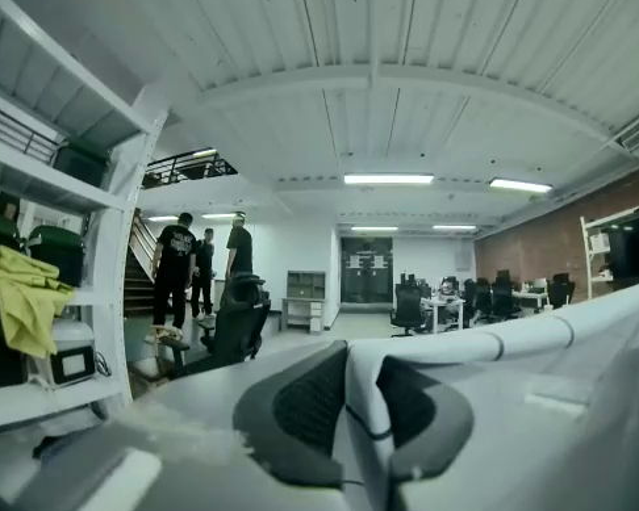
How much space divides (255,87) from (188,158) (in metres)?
3.98

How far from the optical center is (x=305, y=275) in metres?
4.35

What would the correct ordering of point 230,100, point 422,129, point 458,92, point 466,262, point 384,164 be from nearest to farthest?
point 458,92
point 230,100
point 422,129
point 384,164
point 466,262

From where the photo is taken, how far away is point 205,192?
4.02 meters

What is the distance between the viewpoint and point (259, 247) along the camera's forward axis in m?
4.62

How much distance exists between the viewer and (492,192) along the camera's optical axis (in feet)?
9.11

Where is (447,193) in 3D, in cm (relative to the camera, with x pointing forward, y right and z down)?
(331.6, 251.6, -121.3)

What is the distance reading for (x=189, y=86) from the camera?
132.6 centimetres

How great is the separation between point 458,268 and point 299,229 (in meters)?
4.14

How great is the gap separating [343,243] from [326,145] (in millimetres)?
3144

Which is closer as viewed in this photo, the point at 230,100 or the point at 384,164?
the point at 230,100

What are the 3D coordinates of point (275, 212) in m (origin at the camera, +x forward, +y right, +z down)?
(4.659, -1.064, -1.028)

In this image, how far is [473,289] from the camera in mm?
3363

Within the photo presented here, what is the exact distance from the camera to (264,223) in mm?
4670

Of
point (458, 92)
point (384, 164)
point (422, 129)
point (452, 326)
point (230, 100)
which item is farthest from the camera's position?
point (452, 326)

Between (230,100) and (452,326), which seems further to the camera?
(452,326)

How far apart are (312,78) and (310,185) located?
6.858 ft

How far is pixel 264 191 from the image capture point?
336.7cm

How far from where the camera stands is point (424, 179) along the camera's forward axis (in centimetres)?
220.7

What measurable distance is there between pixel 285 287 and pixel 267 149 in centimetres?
287.7

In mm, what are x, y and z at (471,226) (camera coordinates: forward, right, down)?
(4201, 3884, -711)

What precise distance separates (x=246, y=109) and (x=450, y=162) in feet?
9.11

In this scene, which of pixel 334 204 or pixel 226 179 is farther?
pixel 334 204
